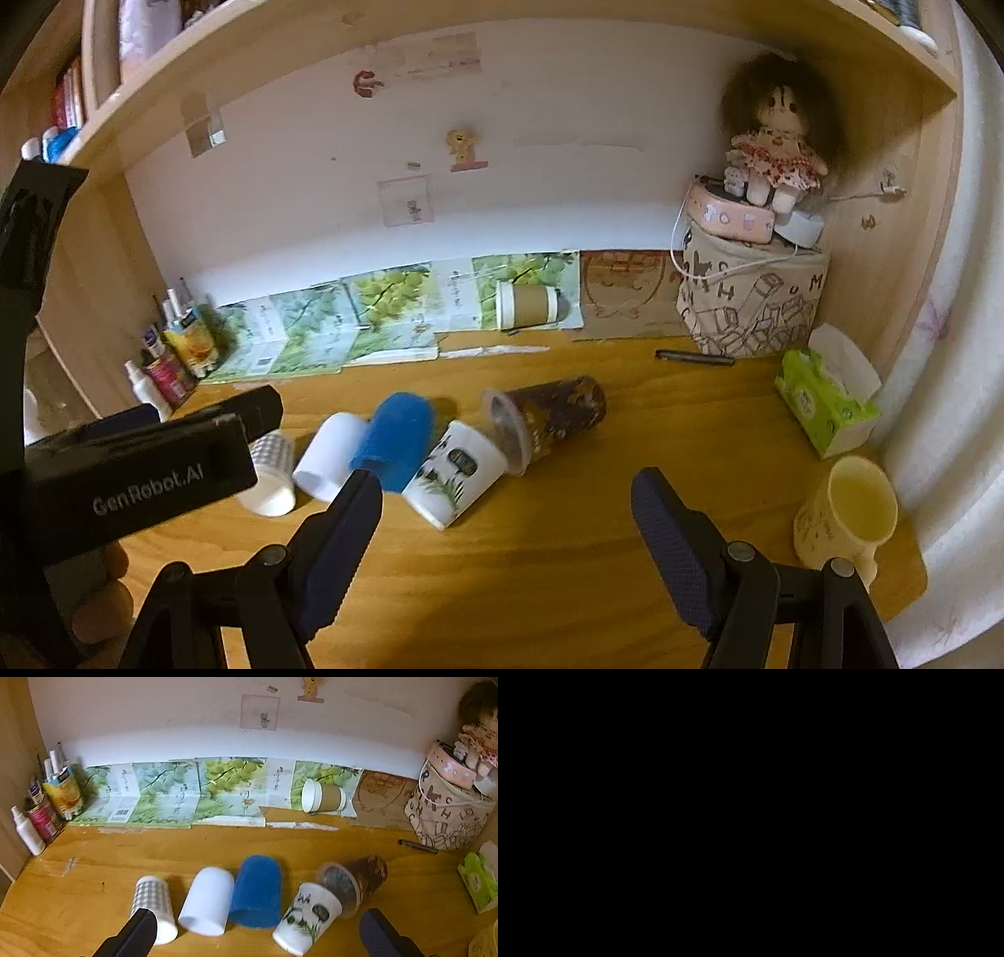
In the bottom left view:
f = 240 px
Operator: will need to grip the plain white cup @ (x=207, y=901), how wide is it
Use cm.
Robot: 6.2cm
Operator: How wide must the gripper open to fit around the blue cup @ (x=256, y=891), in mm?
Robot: 71mm
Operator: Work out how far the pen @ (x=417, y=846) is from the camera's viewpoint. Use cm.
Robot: 47.0cm
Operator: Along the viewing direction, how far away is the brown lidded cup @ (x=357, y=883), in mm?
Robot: 317mm
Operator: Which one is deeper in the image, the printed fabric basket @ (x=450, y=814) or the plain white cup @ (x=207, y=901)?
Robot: the printed fabric basket
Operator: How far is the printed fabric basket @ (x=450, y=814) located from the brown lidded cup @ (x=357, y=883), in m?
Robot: 0.308m
